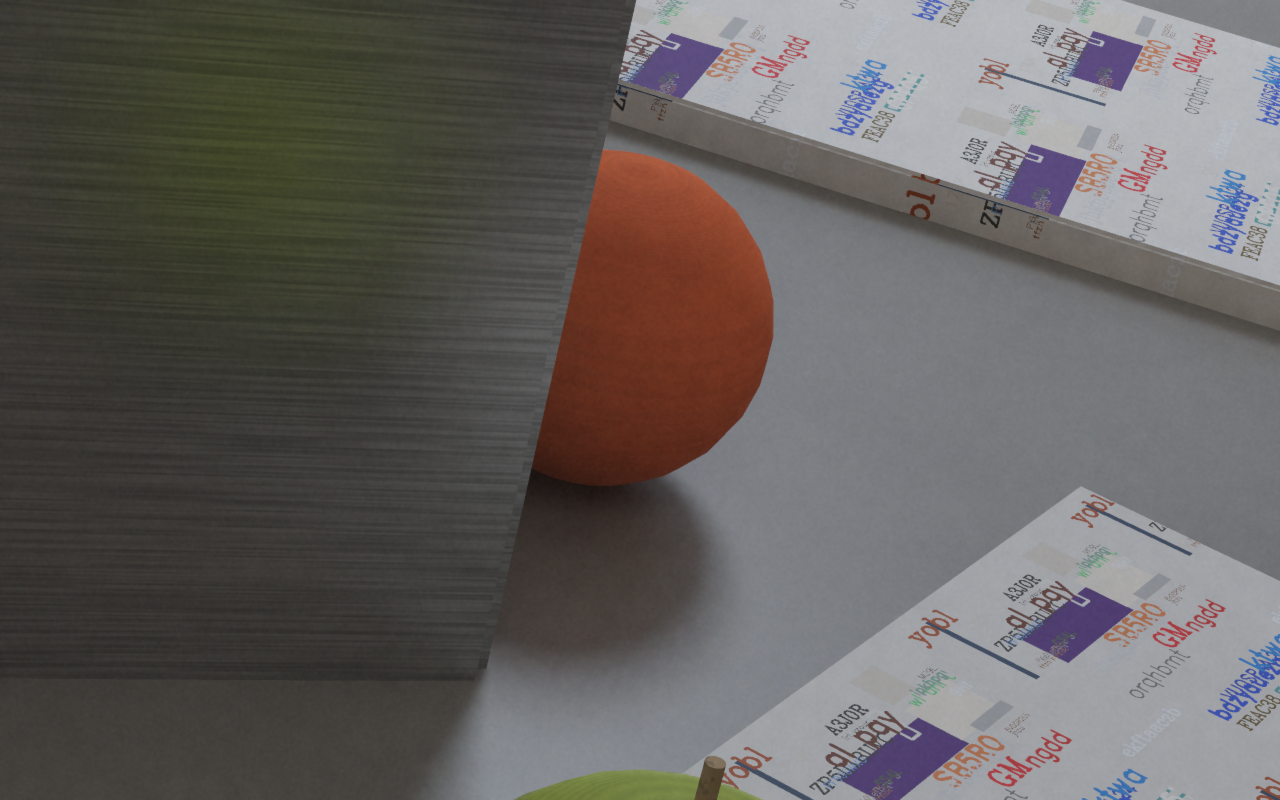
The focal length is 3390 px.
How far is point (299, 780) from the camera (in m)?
0.486
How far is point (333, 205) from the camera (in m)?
0.470
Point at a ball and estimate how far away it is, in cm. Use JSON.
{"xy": [654, 328], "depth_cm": 54.7}
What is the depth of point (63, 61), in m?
0.447
